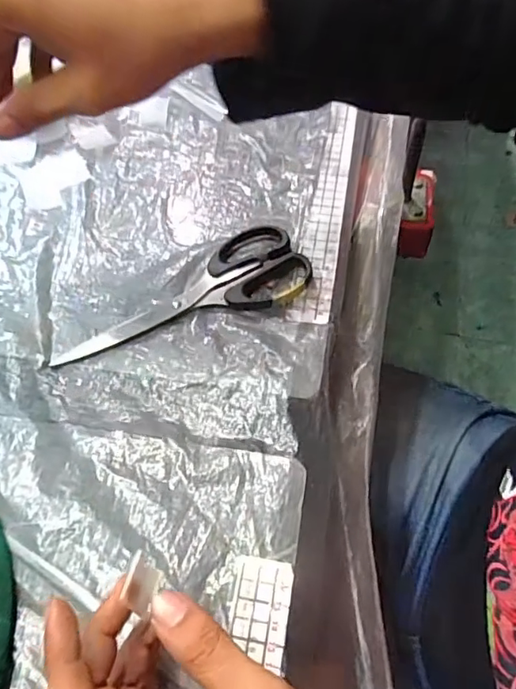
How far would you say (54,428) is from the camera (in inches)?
14.26

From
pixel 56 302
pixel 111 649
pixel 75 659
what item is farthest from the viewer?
pixel 56 302

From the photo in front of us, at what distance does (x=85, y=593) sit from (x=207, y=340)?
18.1 cm

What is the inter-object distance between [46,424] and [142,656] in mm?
168

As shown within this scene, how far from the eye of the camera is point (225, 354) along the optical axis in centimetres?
38.4

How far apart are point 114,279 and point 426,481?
34.2 centimetres

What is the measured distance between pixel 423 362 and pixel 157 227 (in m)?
1.04

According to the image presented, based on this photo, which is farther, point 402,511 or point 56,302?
point 402,511

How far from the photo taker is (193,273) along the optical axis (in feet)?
1.39

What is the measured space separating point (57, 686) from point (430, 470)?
0.39m

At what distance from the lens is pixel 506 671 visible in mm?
339

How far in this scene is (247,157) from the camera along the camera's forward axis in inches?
19.50

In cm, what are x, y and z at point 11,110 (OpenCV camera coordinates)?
(-13.7, -13.0, 29.6)

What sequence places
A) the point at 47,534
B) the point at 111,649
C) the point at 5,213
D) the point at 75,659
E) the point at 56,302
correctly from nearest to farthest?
the point at 75,659
the point at 111,649
the point at 47,534
the point at 56,302
the point at 5,213

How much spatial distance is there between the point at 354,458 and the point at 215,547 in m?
0.15

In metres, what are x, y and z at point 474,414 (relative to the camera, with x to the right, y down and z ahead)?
(0.224, 0.073, 0.550)

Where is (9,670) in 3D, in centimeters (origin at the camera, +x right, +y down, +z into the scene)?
(-13.4, 17.6, 28.7)

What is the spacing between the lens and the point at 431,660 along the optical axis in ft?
1.51

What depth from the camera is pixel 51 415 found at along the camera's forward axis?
0.37 meters

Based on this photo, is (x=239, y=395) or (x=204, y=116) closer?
(x=239, y=395)

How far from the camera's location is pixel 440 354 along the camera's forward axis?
136.3 centimetres

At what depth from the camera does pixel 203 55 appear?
0.931 ft

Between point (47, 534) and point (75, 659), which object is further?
point (47, 534)
